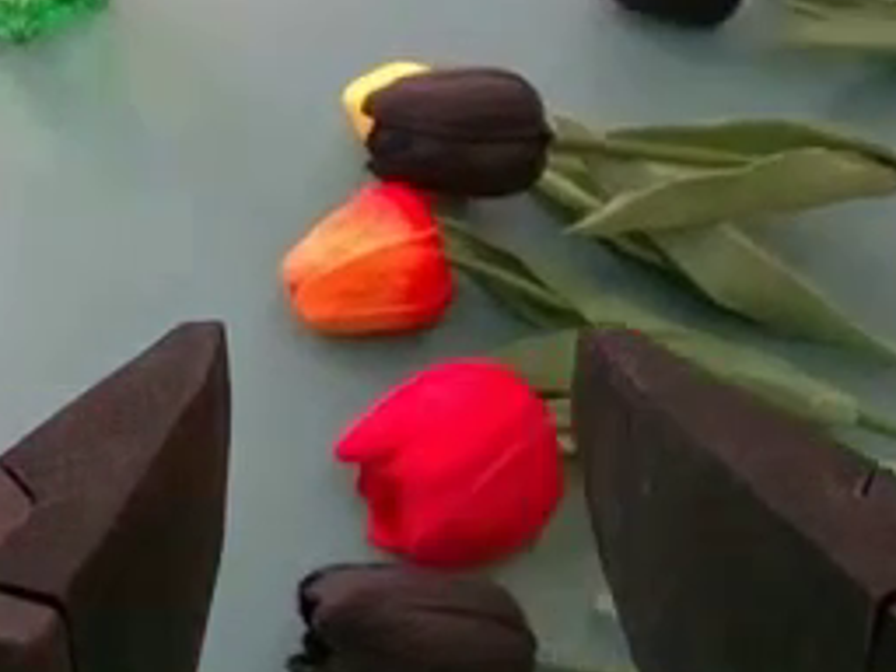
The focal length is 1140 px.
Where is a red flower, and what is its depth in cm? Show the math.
Pixel: (456, 449)
Opposite edges: (420, 376), (493, 562)
Size in pixels = sqrt((493 - 420)^2 + (562 - 376)^2) = 200 px
Actual size: about 4.3 cm
Distance = focal length * actual size / size in pixels = 1140 * 4.3 / 200 = 24.5 cm
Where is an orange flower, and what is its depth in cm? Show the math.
Pixel: (362, 267)
Opposite edges: (288, 293), (440, 242)
Size in pixels = sqrt((440 - 288)^2 + (293 - 242)^2) = 160 px
Actual size: about 4.0 cm
Distance = focal length * actual size / size in pixels = 1140 * 4.0 / 160 = 28.5 cm
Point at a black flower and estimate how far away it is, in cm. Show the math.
Pixel: (456, 120)
Opposite edges: (369, 131), (551, 131)
Size in pixels = 551 - 369 = 182 px
Actual size: about 4.6 cm
Distance = focal length * actual size / size in pixels = 1140 * 4.6 / 182 = 28.8 cm
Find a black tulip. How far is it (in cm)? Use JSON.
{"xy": [418, 652], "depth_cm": 21.0}
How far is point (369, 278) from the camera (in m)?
0.278
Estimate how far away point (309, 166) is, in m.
0.334
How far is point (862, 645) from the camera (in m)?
0.061
